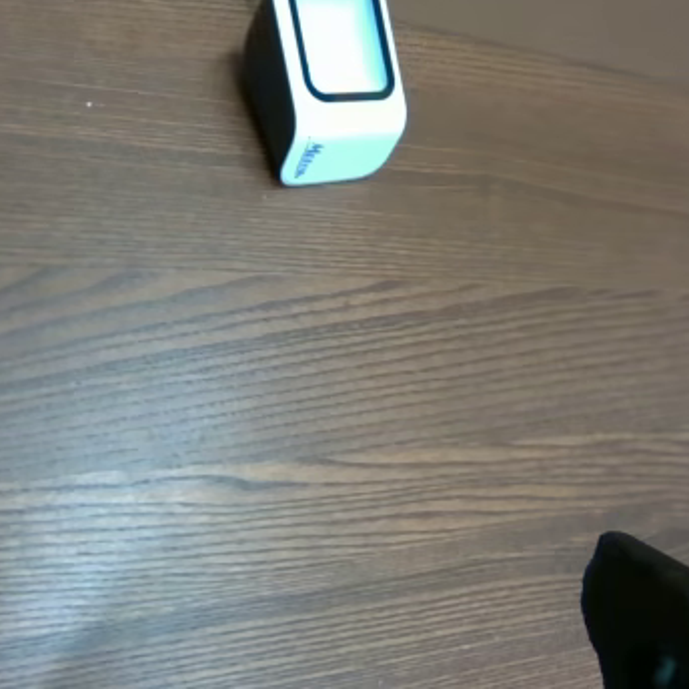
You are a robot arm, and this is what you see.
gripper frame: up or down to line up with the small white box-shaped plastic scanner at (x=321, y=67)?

up

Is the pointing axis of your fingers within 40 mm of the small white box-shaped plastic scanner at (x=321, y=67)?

no

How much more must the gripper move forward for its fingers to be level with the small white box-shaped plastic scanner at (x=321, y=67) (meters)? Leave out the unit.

0.373

